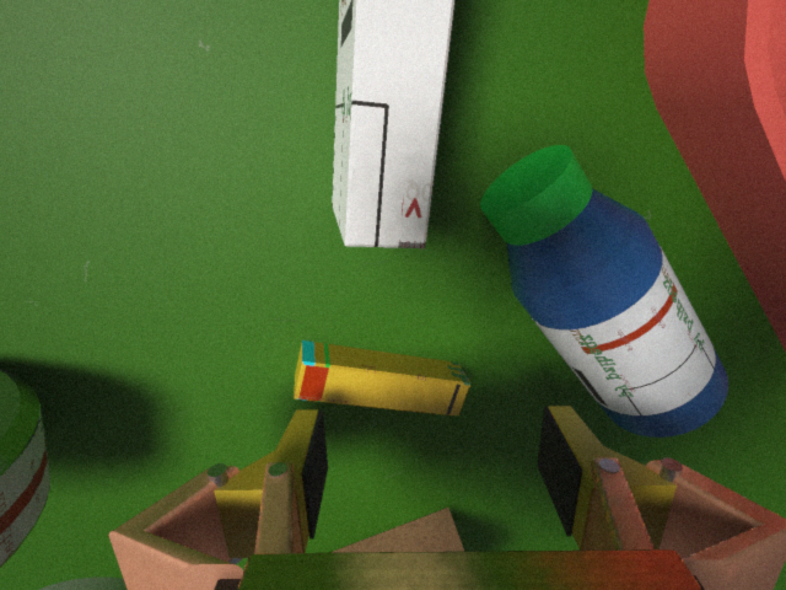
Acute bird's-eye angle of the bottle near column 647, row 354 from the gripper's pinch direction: 51°
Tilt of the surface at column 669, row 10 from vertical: 0°
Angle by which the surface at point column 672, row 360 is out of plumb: 88°
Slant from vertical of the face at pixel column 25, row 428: 8°
